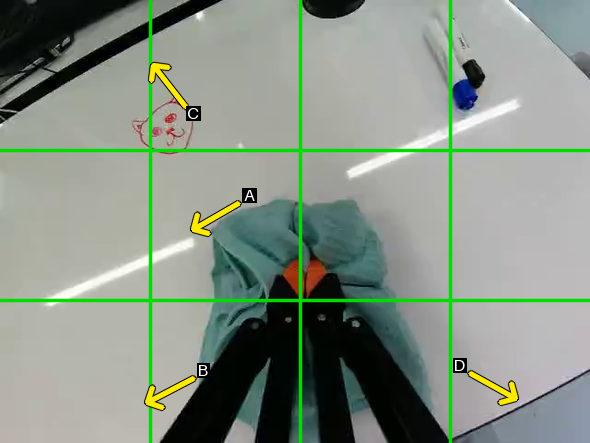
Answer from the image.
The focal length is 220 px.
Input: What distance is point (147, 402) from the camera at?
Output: 209 mm.
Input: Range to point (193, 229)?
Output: 248 mm.
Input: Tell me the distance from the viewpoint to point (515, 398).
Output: 174 mm.
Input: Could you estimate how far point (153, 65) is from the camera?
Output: 318 mm.
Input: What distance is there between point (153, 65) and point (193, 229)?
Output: 271 mm.
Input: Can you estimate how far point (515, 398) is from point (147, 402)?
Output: 331 mm.
